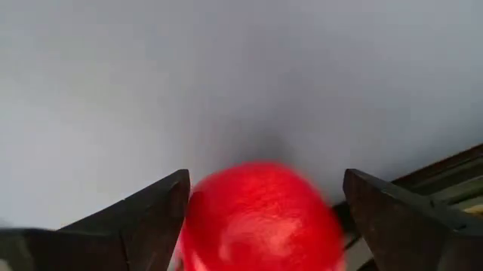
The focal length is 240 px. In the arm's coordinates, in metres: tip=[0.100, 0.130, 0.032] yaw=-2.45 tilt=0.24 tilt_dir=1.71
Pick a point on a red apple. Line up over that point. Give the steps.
Red apple: pixel (262, 219)
Where the gripper would land: (266, 177)
Error right in the picture ≈ 0.000 m
Error up in the picture ≈ -0.008 m
Picture right, in the arm's axes = (cos(yaw), sin(yaw)) = (cos(-2.45), sin(-2.45)) = (-0.770, -0.638)
Picture up, in the arm's axes = (-sin(yaw), cos(yaw)) = (0.638, -0.770)
Move = error right × picture right + error up × picture up = 0.000 × (-0.770, -0.638) + (-0.008) × (0.638, -0.770) = (-0.005, 0.006) m
Target = tip + move = (0.100, 0.130) + (-0.005, 0.006) = (0.095, 0.136) m
Distance to move = √((-0.005)² + 0.006²) = 0.008 m
Lined up to begin with (within 0.02 m)? 0.008 < 0.02, so yes
